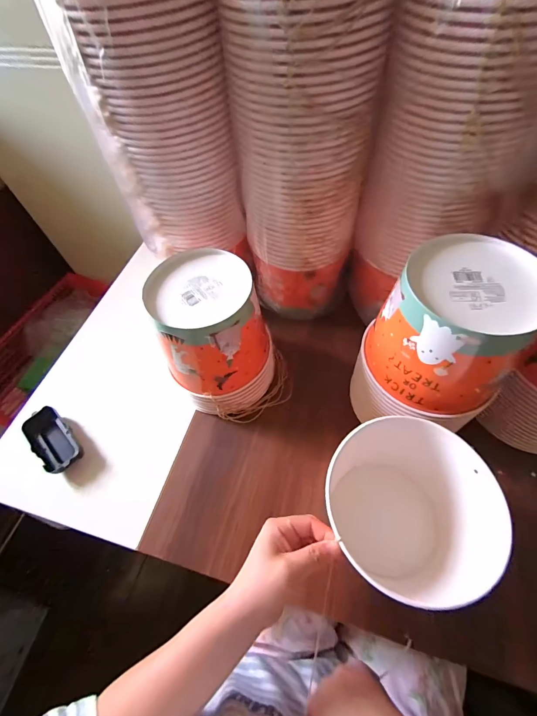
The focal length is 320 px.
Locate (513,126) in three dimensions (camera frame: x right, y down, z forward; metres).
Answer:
(0.226, -0.213, 0.298)

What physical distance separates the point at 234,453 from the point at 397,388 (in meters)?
0.25

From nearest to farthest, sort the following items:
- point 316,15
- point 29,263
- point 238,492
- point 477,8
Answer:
point 477,8, point 316,15, point 238,492, point 29,263

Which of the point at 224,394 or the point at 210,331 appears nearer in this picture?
the point at 210,331

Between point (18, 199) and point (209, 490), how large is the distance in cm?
101.1

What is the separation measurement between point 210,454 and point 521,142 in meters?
0.51

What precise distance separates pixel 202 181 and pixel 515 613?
707 millimetres

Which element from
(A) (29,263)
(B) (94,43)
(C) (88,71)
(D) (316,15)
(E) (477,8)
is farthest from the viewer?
(A) (29,263)

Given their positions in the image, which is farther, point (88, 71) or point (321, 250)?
point (321, 250)

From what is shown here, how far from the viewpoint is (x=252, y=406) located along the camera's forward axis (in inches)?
20.07

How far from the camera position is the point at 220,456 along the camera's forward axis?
1.552 feet

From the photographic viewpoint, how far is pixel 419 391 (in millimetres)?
354

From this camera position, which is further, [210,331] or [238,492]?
[238,492]

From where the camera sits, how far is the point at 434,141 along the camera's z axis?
1.076 feet

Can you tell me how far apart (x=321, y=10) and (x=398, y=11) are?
0.07m

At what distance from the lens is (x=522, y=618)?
1.374 feet

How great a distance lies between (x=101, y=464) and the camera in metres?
0.47

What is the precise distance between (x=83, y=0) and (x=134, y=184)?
173 millimetres

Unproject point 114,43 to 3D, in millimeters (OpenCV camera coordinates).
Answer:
(-142, -291, 299)

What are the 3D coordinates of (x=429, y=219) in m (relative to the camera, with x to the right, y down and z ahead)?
(0.195, -0.167, 0.391)

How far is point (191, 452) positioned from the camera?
47.6cm

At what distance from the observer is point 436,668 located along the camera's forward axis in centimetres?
39.8

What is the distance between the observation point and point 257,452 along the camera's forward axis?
47.7 cm
